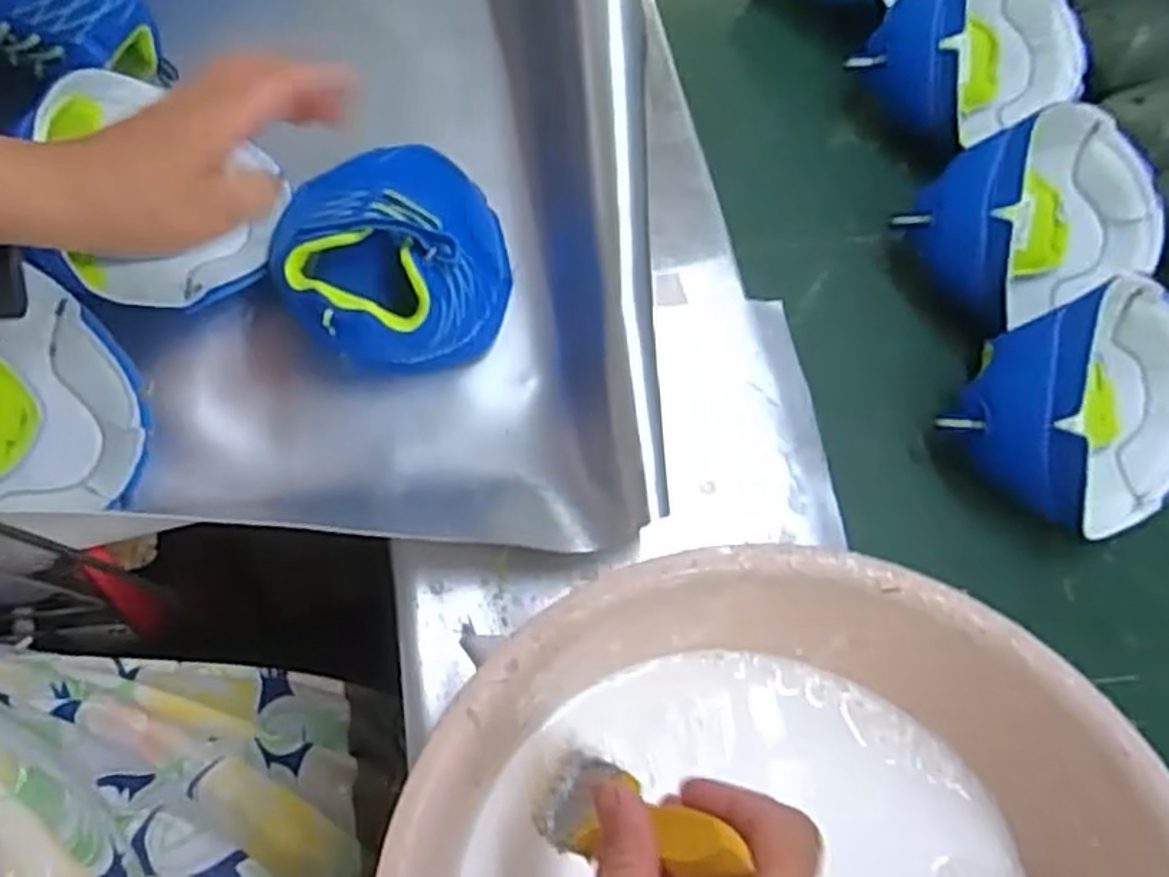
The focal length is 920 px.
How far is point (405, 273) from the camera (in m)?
0.500
